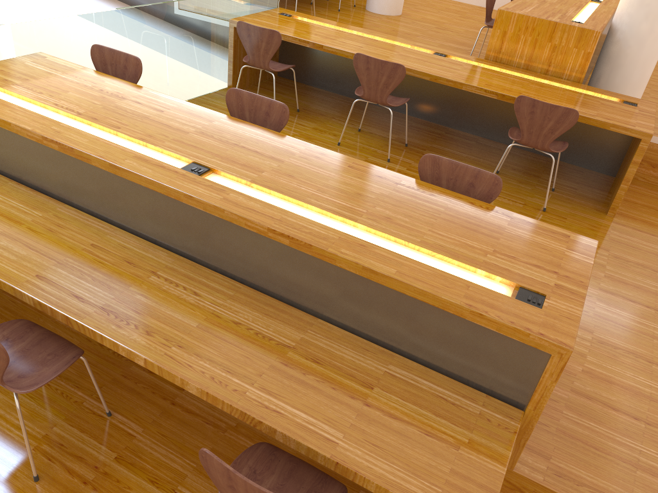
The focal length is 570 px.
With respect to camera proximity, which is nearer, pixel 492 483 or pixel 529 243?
pixel 492 483

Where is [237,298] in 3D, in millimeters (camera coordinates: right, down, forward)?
(-356, 203, 2212)

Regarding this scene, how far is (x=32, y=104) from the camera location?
2.77 metres

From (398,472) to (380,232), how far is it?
2.85 ft

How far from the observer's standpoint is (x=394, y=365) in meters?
2.02

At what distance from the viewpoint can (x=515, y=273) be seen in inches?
80.3

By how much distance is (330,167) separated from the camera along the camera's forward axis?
256 cm

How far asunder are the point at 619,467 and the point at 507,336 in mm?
803

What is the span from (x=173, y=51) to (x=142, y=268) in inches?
100

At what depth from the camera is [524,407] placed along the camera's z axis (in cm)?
193

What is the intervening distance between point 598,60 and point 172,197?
3929 mm

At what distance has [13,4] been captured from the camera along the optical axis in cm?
1197

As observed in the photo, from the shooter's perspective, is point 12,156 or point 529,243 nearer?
point 529,243

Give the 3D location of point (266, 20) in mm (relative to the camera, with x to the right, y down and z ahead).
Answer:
(-506, -1843, 4650)

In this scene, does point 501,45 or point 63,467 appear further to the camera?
point 501,45

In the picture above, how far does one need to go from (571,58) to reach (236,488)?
3957 mm

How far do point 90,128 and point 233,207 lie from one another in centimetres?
96

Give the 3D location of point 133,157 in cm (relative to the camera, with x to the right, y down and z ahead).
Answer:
(-82, -38, 240)

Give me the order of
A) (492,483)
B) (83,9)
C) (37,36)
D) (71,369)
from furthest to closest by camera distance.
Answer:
1. (83,9)
2. (37,36)
3. (71,369)
4. (492,483)

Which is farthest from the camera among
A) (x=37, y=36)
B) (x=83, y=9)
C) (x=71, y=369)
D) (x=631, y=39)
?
(x=83, y=9)

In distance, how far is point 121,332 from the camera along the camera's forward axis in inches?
78.3

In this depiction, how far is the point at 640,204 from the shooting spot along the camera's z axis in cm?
406

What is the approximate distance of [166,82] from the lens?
434 cm
